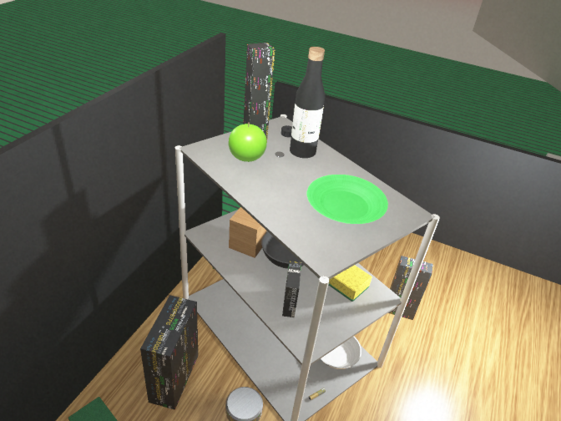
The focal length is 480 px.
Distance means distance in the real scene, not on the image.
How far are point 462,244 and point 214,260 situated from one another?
0.904 m

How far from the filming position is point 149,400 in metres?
1.104

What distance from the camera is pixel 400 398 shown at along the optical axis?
118.2 centimetres

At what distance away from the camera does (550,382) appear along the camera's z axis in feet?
4.123

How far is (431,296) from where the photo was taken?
145.3cm

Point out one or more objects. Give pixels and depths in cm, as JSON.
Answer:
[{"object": "plate", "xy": [347, 199], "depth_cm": 95.1}, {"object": "box", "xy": [170, 352], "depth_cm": 98.1}, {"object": "block", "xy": [245, 234], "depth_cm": 112.1}]

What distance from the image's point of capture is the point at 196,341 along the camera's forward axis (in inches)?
45.97

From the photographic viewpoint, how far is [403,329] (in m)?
1.347

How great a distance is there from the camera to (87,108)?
1124 millimetres

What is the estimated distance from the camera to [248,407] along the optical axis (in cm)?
108.9

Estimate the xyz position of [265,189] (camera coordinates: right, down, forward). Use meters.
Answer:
(-0.029, -0.042, 0.959)

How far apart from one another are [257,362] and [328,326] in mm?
289

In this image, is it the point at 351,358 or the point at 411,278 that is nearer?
the point at 411,278

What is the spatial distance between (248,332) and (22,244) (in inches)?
23.29

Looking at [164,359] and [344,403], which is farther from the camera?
[344,403]

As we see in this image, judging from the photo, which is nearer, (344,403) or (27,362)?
(344,403)

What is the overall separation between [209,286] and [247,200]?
0.547 metres

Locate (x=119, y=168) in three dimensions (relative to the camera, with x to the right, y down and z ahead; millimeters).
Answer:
(-440, -115, 1314)
